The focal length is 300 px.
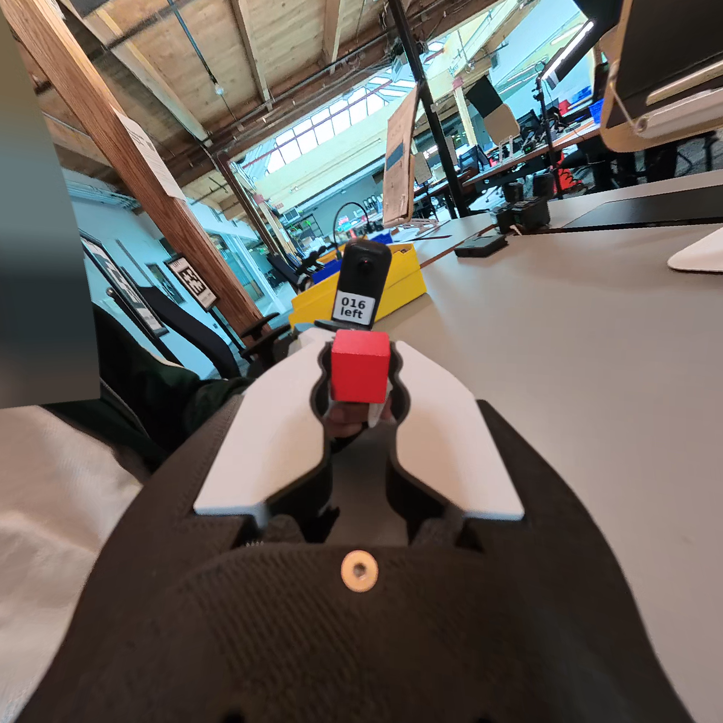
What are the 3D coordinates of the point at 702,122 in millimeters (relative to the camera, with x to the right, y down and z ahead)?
(257, -180, 228)

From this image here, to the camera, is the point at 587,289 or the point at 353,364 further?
the point at 587,289

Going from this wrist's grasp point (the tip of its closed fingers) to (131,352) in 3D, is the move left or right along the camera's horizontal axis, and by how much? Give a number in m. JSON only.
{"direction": "left", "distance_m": 0.258}

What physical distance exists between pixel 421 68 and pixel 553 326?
1628 millimetres

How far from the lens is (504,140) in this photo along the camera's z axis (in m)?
2.379

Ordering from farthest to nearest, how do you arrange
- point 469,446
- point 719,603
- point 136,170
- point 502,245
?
point 136,170, point 502,245, point 719,603, point 469,446

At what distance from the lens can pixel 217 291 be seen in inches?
72.64

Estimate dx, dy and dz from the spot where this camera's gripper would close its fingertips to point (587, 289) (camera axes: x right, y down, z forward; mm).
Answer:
(262, -76, 207)

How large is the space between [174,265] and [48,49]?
1046 millimetres

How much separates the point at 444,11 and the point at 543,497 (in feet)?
25.110

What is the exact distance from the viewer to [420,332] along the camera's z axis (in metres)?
0.477

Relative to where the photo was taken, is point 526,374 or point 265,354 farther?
point 265,354

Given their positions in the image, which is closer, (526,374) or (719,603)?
(719,603)

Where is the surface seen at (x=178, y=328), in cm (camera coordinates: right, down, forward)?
(-66.4, -12.0, 110.1)

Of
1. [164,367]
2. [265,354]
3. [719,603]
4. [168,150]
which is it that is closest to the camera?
[719,603]

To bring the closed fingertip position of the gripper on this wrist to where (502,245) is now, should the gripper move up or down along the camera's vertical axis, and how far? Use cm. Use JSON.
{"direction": "up", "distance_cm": 23.6}

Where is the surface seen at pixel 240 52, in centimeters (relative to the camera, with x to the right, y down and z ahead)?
(-156.6, -401.0, 393.6)

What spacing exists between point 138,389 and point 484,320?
1.416 feet

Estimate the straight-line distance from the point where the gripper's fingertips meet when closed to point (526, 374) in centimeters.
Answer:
20.6

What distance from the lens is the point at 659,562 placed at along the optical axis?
0.450 ft

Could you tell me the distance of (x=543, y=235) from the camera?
57.6 centimetres

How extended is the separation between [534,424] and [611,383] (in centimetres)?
6.6

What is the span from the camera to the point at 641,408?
7.95 inches

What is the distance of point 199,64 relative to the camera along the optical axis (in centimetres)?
377.9

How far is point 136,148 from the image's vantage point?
1.529 meters

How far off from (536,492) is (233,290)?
203.1 centimetres

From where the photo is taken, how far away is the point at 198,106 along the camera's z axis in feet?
14.665
